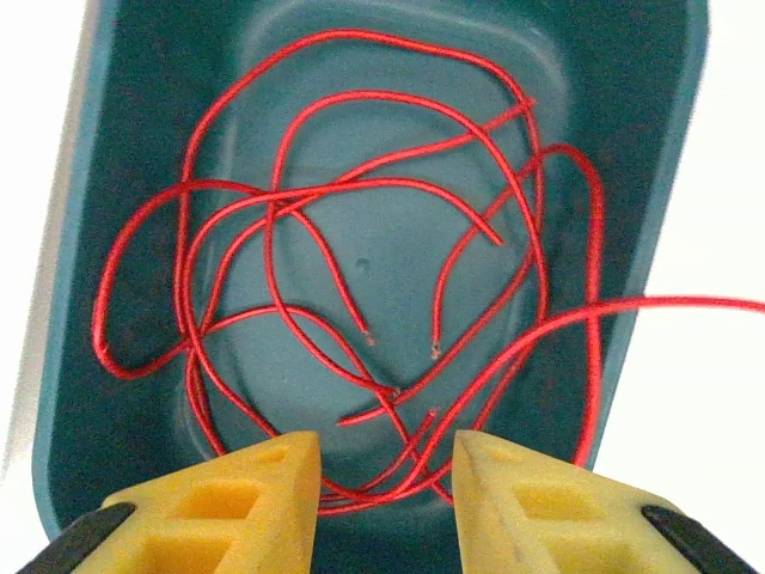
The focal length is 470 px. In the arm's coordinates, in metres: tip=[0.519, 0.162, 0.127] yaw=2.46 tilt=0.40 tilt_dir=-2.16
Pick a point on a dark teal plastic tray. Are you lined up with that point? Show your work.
Dark teal plastic tray: at (610, 68)
Where the gripper would land: (395, 351)
Gap right in the image ≈ 0.073 m
Gap up in the image ≈ 0.103 m
Image right, in the arm's axes = (cos(yaw), sin(yaw)) = (cos(2.46), sin(2.46)) = (-0.777, 0.630)
Image up, in the arm's axes = (-sin(yaw), cos(yaw)) = (-0.630, -0.777)
Move = gap right × image right + gap up × image up = 0.073 × (-0.777, 0.630) + 0.103 × (-0.630, -0.777) = (-0.122, -0.034) m
Target = tip + move = (0.519, 0.162) + (-0.122, -0.034) = (0.397, 0.128) m
Length of the move = √((-0.122)² + (-0.034)²) = 0.127 m
Lined up (within 0.02 m)? 0.127 ≥ 0.02, so no
